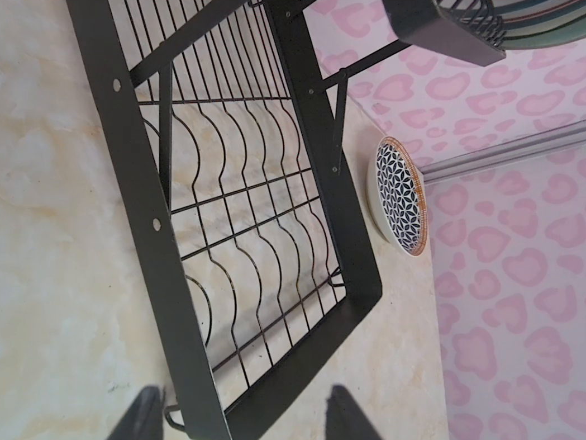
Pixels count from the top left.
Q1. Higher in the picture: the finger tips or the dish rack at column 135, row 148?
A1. The dish rack at column 135, row 148.

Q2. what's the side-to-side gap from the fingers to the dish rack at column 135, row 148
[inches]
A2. Left: 3 inches.

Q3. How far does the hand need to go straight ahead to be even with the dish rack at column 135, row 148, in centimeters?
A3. 18 centimeters.

